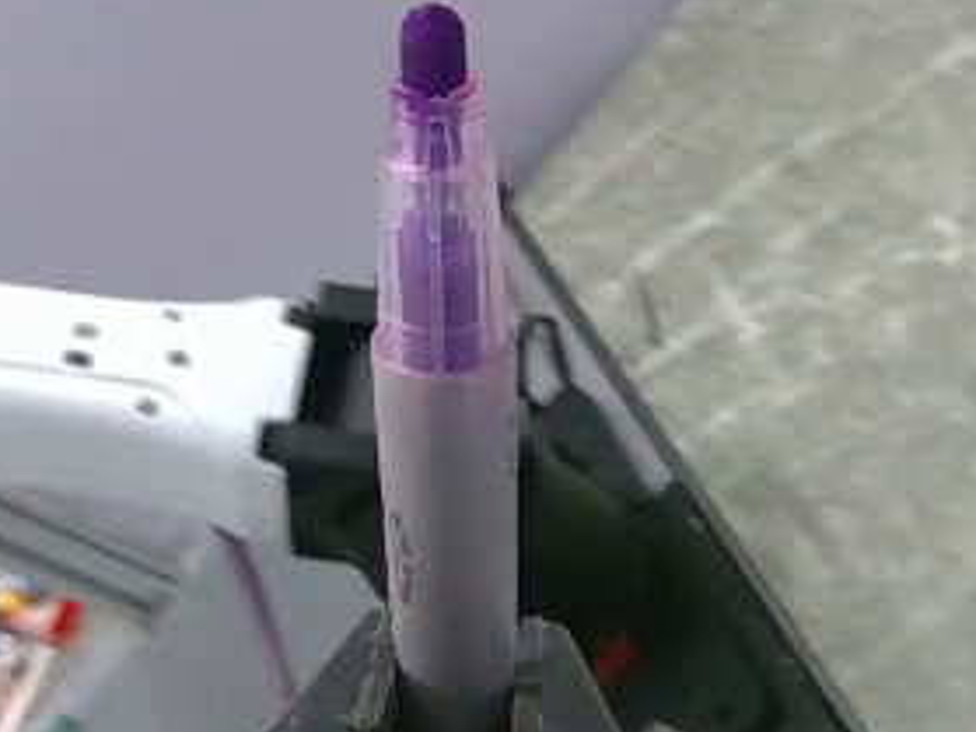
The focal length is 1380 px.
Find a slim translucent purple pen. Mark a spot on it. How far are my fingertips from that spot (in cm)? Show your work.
Where the fingertips would meet: at (462, 653), depth ≈ 14.9 cm
Slim translucent purple pen: at (442, 348), depth ≈ 10.0 cm
Ahead = object depth − fingertip depth = 10.0 − 14.9 = -4.9 cm
Right of the fingertips ≈ 0.0 cm
Down from the fingertips ≈ -2.8 cm
Total distance = √(ahead² + right² + down²) = √((-4.9)² + 0.0² + (-2.8)²) = 5.6 cm
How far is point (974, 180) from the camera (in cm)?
46.9
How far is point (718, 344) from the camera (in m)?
0.532
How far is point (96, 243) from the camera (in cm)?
69.0
